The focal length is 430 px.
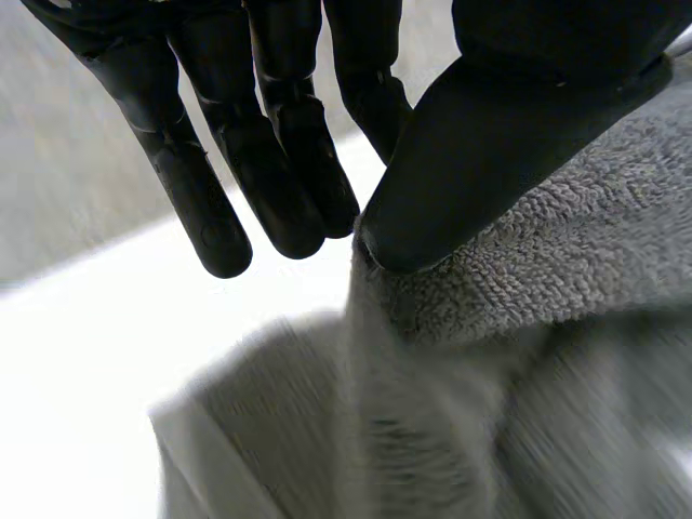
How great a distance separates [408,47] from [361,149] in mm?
210

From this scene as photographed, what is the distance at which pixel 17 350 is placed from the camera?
414 mm

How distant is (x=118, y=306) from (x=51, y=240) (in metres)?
0.214

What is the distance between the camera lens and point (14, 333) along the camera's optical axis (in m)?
0.446

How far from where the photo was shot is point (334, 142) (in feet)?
2.282

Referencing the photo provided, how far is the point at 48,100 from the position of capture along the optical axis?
513 millimetres

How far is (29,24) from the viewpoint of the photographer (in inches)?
19.07

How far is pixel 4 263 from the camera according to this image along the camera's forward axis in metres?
0.548

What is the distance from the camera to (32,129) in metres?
0.516

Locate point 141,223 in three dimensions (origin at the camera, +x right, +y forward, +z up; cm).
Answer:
(-29.4, 60.3, 5.7)

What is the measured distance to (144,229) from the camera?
23.66 inches

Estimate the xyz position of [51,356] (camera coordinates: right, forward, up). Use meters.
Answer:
(-0.274, 0.390, -0.087)

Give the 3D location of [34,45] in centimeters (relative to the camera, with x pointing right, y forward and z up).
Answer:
(-36.5, 49.2, 25.4)

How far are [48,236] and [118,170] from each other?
0.415 feet

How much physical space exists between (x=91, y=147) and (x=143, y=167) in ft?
0.212

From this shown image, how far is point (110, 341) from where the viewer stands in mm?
389
